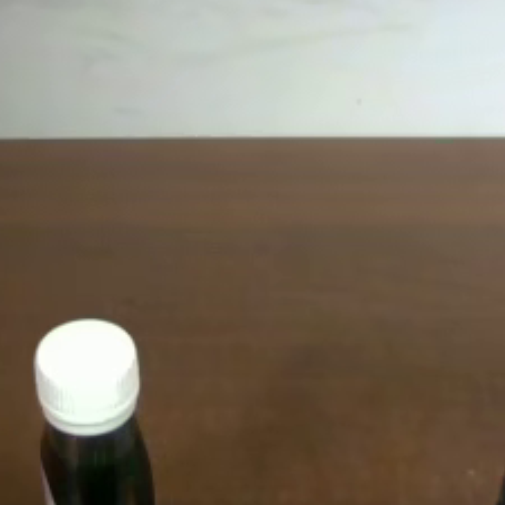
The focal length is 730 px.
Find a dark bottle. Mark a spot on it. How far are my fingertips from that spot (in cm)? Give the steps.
Where the fingertips would meet: at (142, 493), depth ≈ 9.5 cm
Dark bottle: at (86, 360), depth ≈ 20.8 cm
Forward = object depth − fingertip depth = 20.8 − 9.5 = 11.3 cm
Right of the fingertips ≈ -1.7 cm
Down from the fingertips ≈ 0.2 cm
Total distance = √(forward² + right² + down²) = √(11.3² + (-1.7)² + 0.2²) = 11.4 cm
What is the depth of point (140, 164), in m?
0.583
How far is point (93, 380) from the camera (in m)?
0.202
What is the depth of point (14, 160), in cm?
59.2
